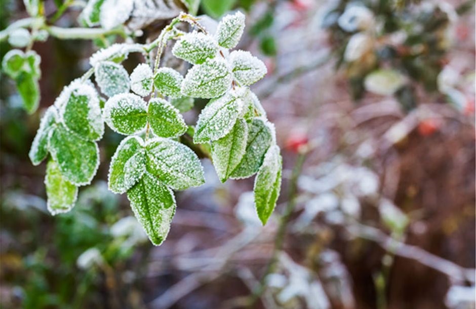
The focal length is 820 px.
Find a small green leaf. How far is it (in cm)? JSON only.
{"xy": [268, 183], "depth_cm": 35.1}
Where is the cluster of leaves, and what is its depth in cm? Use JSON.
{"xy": [163, 125], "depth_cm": 34.2}
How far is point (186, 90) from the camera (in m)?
0.333
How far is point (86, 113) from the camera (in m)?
0.385
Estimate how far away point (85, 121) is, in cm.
38.5
